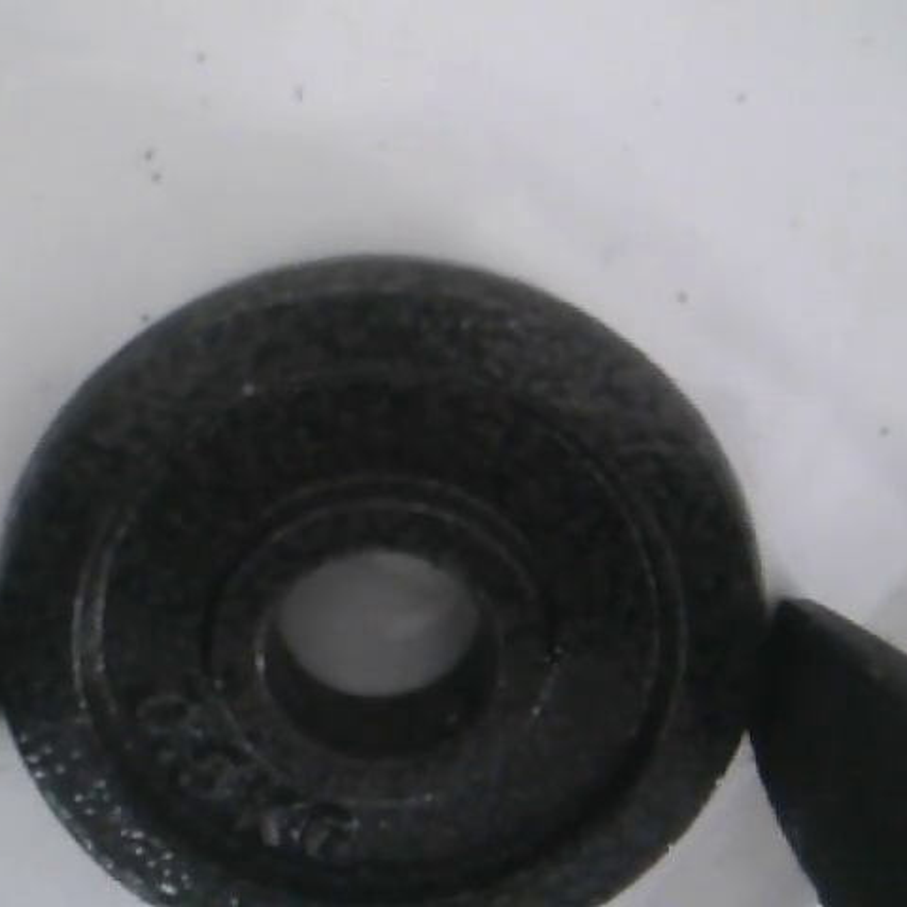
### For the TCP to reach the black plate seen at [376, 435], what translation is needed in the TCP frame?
The fingertips need to go 1 millimeter to the left, 34 millimeters up and 6 millimeters back.

